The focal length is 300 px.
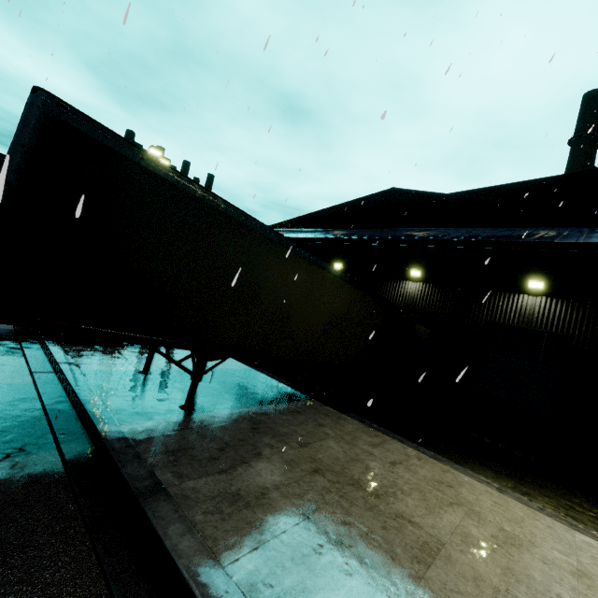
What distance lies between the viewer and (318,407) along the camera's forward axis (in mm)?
7812

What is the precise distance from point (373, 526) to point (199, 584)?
2.21m

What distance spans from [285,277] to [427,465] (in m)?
4.85

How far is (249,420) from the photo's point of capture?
6.04 m

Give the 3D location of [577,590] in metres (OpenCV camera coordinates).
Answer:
(3.25, 3.39, 3.48)

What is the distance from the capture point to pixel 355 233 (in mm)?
14500

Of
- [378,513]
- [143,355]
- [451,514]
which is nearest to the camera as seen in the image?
[378,513]

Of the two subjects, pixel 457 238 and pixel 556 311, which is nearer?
pixel 457 238

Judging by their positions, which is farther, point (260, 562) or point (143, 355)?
point (143, 355)

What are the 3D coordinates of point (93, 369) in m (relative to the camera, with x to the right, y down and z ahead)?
(-4.72, 1.62, 6.88)

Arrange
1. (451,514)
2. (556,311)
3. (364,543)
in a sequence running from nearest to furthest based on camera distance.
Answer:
(364,543) < (451,514) < (556,311)

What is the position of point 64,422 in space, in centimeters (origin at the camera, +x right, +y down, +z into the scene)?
(-378, 200, 483)

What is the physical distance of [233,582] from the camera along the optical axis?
2.60m

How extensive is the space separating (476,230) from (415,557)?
41.2 ft

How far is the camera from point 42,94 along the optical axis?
3.65 metres

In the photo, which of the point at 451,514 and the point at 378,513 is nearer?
the point at 378,513

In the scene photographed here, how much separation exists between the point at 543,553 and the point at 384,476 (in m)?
2.15

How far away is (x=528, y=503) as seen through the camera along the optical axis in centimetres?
664

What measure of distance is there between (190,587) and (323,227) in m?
19.7

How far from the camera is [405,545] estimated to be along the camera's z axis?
11.7ft

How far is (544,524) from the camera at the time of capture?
4.71 metres

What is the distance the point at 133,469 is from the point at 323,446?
326 centimetres

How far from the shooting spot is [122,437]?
173 inches
